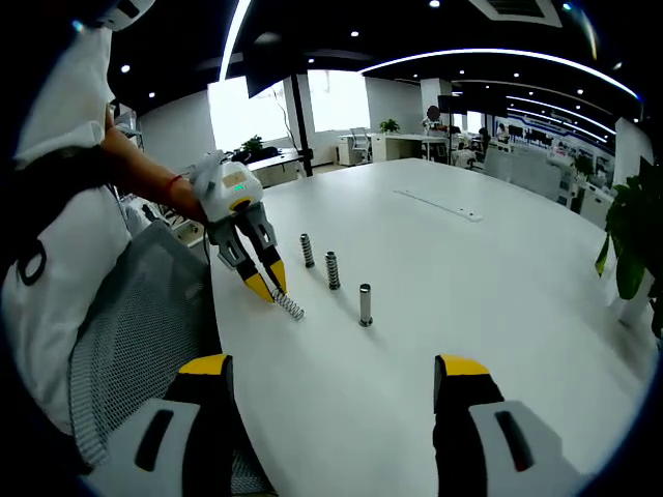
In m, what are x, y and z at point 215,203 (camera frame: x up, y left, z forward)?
(0.058, 0.130, 0.209)

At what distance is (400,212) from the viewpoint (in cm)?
51.9

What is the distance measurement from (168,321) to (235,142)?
467.8cm

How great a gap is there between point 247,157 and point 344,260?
2231mm

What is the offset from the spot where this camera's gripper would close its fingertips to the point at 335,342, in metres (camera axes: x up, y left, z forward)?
(-0.037, 0.004, 0.115)

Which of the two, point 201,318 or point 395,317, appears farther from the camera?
point 201,318

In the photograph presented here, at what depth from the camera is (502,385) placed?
0.492ft

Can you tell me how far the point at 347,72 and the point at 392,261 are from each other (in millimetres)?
5879

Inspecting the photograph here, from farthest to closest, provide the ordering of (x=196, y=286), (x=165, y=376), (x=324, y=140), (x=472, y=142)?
(x=324, y=140), (x=472, y=142), (x=196, y=286), (x=165, y=376)

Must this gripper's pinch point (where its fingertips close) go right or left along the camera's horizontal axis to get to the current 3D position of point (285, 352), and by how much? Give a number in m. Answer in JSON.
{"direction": "left", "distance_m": 0.062}

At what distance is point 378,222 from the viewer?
0.488 m

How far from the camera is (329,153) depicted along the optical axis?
4898mm

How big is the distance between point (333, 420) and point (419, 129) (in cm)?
731.6

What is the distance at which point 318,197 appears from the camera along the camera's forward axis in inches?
26.83

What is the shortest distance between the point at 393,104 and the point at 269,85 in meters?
5.625

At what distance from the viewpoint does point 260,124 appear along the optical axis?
3.810m

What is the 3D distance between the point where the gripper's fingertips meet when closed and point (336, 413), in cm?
9.5

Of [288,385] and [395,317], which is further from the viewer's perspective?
[395,317]

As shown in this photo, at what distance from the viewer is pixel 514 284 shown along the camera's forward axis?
26.5 cm

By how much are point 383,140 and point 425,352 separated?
4102 mm

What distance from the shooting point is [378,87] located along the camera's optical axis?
4.506 metres

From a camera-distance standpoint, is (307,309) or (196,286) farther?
(196,286)

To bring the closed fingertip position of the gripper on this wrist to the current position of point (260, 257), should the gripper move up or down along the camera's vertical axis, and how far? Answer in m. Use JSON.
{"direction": "up", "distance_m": 0.061}

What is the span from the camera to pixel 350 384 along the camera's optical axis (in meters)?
0.193

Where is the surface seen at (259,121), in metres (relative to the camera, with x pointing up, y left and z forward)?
(2.837, 1.588, 3.759)

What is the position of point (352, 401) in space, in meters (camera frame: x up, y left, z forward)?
(-0.139, -0.017, 0.177)

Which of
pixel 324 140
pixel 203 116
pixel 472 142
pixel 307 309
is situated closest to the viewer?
pixel 307 309
